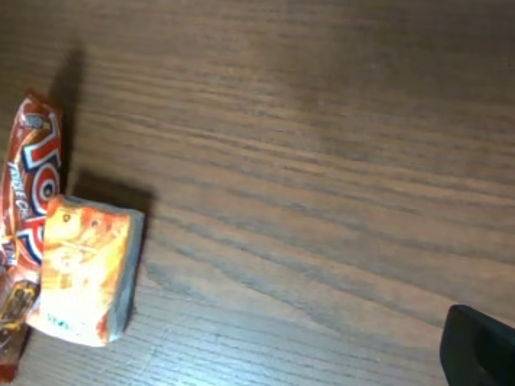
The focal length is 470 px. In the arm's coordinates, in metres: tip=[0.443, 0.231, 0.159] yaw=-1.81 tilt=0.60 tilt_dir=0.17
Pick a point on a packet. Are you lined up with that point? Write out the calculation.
Packet: pixel (6, 283)
Going straight down, the gripper lands at: (271, 289)
Offset right in the image ≈ -0.148 m
Offset up in the image ≈ 0.000 m
Image right, in the arm's axes = (cos(yaw), sin(yaw)) = (cos(-1.81), sin(-1.81)) = (-0.237, -0.972)
Image up, in the arm's axes = (-sin(yaw), cos(yaw)) = (0.972, -0.237)
Move = offset right * image right + offset up * image up = -0.148 * (-0.237, -0.972) + 0.000 * (0.972, -0.237) = (0.035, 0.144) m
New position = tip + move = (0.443, 0.231) + (0.035, 0.144) = (0.478, 0.375) m
Distance to move = sqrt(0.035^2 + 0.144^2) = 0.148 m
Lined up (within 0.02 m)? 0.148 >= 0.02, so no
